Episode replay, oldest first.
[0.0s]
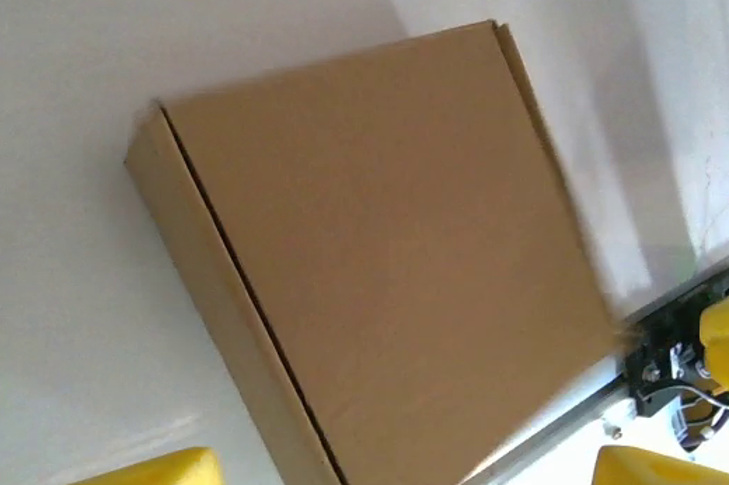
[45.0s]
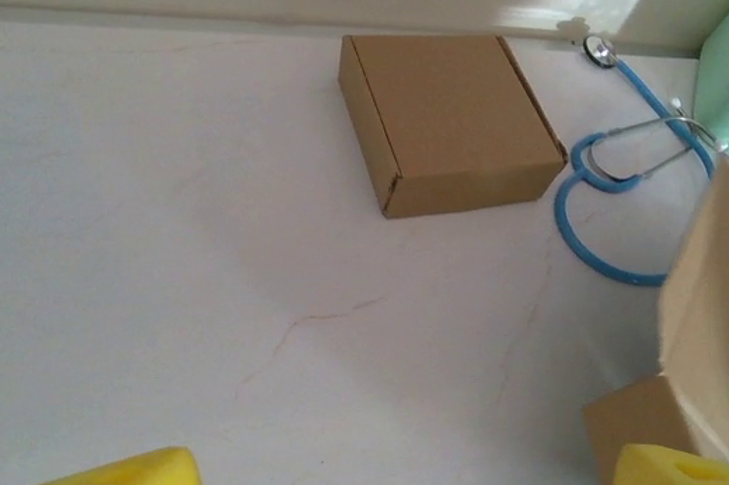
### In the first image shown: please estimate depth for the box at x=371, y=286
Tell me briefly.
Maybe 0.179 meters.

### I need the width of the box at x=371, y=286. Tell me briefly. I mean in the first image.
Roughly 0.154 meters.

